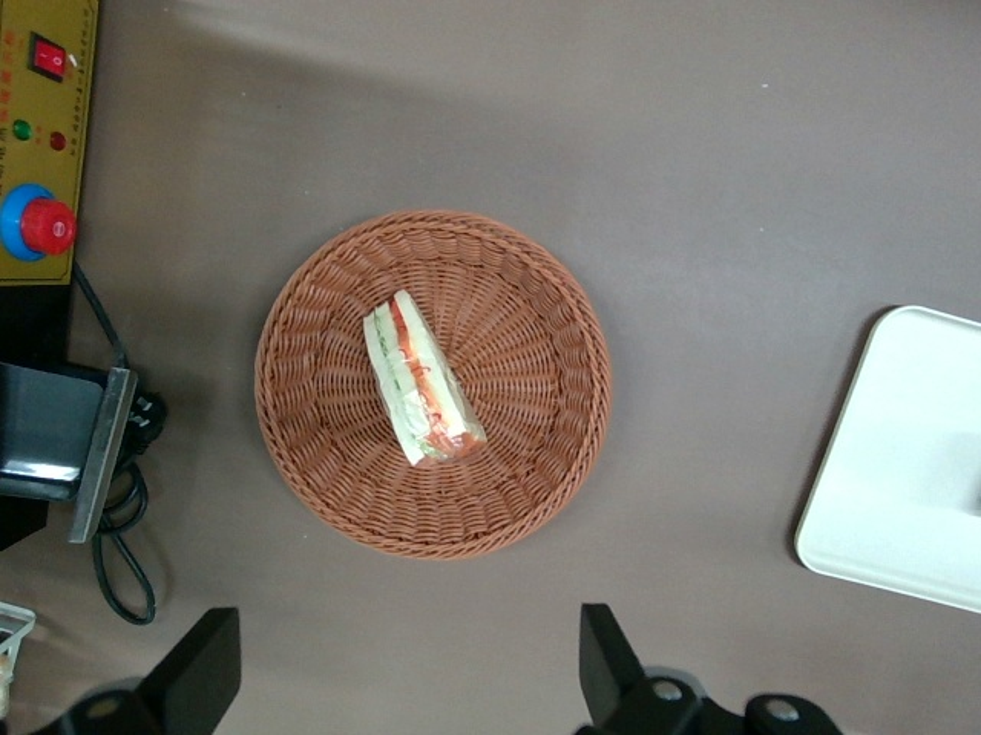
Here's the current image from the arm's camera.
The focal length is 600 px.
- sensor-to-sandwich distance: 443 mm
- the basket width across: 290 mm
